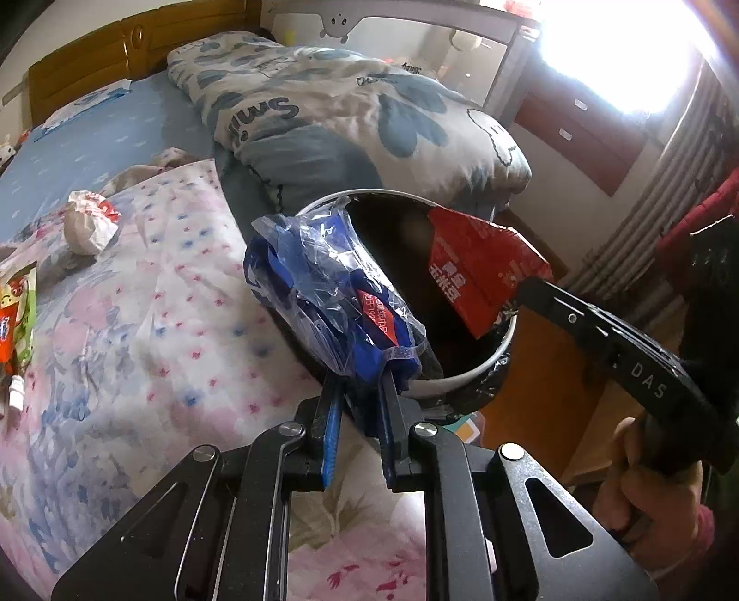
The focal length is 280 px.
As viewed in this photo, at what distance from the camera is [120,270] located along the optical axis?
0.19 m

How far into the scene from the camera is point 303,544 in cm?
11.1

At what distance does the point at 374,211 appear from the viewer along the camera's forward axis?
0.920 ft

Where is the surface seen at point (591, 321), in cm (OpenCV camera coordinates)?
(11.8, 0.9, 10.7)

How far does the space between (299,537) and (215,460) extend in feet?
0.32

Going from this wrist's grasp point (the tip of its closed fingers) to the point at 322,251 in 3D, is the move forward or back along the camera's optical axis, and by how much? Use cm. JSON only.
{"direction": "back", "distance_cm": 2.2}

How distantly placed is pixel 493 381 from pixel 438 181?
0.28 metres

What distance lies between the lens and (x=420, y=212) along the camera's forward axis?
28.3cm

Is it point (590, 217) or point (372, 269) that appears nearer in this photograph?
point (372, 269)

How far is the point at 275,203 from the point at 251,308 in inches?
8.06

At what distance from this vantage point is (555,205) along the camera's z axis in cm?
116.2

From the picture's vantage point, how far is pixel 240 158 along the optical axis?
34.9 centimetres

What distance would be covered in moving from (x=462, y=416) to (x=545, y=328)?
124.7 centimetres

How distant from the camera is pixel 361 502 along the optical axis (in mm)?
130

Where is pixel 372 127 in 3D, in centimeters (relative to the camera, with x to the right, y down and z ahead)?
(2.2, -24.0, 33.6)

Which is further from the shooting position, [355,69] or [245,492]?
[355,69]

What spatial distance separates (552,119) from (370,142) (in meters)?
1.32

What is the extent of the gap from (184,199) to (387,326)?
0.894 ft

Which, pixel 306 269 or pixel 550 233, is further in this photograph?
pixel 550 233

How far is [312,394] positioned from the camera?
0.549 feet

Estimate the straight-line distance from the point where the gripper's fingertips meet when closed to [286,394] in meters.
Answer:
0.06

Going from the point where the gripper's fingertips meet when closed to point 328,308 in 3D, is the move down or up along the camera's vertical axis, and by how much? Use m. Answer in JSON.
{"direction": "up", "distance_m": 0.033}

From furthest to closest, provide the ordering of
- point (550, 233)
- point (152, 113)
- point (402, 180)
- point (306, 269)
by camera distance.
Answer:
point (550, 233) > point (152, 113) > point (402, 180) > point (306, 269)

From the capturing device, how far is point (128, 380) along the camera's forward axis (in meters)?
0.14

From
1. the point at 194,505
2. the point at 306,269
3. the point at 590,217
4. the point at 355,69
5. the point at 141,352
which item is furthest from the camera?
the point at 590,217

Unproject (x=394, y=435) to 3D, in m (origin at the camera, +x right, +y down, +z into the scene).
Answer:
(0.011, 0.038, 0.075)

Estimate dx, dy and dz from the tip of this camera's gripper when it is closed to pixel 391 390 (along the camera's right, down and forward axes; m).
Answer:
(0.012, -0.004, -0.035)
